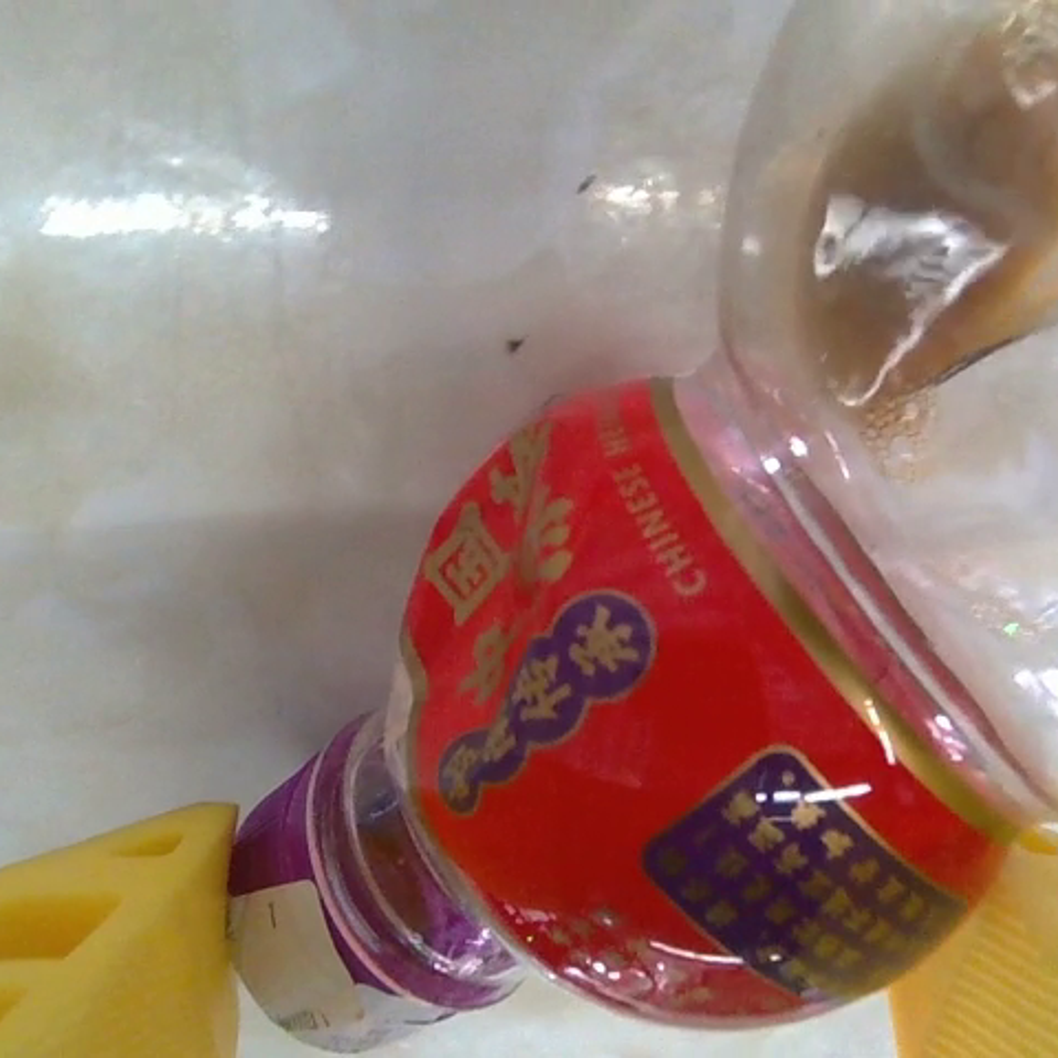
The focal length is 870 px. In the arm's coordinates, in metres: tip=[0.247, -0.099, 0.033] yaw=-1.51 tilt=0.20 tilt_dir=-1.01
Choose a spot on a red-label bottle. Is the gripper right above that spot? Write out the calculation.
Red-label bottle: at (691, 730)
Going straight down, the gripper lands at: (572, 852)
Gap right in the picture ≈ 0.004 m
Gap up in the picture ≈ 0.031 m
Picture right, in the arm's axes = (cos(yaw), sin(yaw)) = (cos(-1.51), sin(-1.51)) = (0.061, -0.998)
Picture up, in the arm's axes = (-sin(yaw), cos(yaw)) = (0.998, 0.061)
Move = gap right · picture right + gap up · picture up = 0.004 · (0.061, -0.998) + 0.031 · (0.998, 0.061) = (0.031, -0.002) m
Goal = tip + move = (0.247, -0.099) + (0.031, -0.002) = (0.278, -0.101) m
Length of the move = √(0.031² + (-0.002)²) = 0.031 m
Lined up (within 0.02 m)? 0.031 ≥ 0.02, so no
